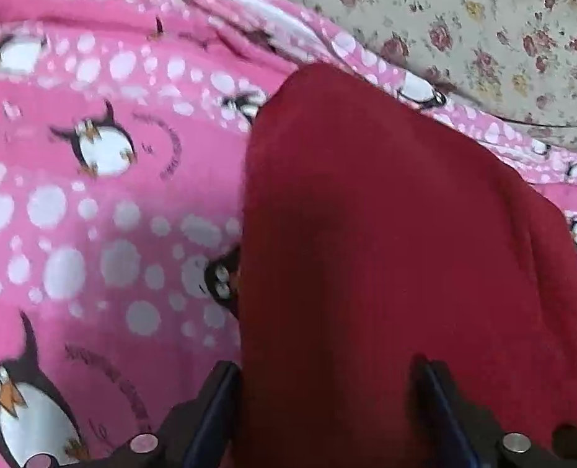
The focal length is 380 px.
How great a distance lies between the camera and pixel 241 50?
0.860 feet

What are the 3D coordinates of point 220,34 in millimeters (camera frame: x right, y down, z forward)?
(-53, -148, 253)

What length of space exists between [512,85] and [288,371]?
1.267 ft

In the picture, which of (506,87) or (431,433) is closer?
(431,433)

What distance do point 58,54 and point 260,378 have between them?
252 millimetres

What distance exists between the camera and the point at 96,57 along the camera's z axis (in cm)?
22.3

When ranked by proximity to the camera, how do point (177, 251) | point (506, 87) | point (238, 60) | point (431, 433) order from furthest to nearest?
point (506, 87) > point (238, 60) > point (177, 251) > point (431, 433)

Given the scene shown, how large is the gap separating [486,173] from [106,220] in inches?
7.67

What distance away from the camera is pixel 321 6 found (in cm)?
26.0

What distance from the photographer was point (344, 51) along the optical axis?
0.886ft

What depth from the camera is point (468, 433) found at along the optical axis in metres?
0.07

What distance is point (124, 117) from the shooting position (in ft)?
0.66

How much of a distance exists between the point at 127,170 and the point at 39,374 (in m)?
0.11

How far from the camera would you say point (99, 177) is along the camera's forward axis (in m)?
0.17

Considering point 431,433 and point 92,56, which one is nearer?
point 431,433

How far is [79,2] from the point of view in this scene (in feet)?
0.68

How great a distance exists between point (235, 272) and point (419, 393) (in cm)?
9.6

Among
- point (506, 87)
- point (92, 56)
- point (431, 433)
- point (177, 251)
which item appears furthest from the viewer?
point (506, 87)

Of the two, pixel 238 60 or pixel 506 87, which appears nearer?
pixel 238 60

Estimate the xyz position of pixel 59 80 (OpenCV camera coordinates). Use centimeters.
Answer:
(-15.2, -10.3, 20.3)

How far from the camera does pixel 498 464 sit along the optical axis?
2.48 inches

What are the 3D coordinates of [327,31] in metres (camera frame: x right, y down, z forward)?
(0.025, -0.154, 0.260)

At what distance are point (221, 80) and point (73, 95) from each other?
10.3cm
